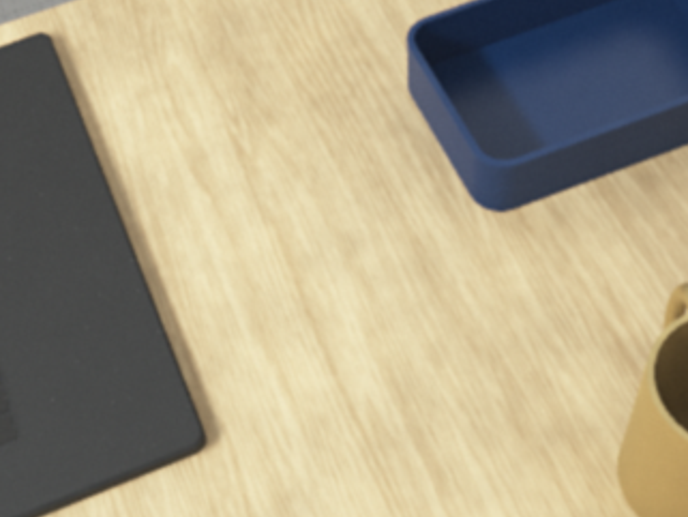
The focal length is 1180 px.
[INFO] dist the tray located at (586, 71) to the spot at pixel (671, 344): 270 mm
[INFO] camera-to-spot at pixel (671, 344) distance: 587 mm
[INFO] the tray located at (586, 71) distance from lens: 800 mm
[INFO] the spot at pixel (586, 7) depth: 828 mm
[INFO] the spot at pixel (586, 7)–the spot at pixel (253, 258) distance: 297 mm
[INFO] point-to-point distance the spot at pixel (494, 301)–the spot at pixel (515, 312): 14 mm
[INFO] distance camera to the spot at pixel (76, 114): 797 mm
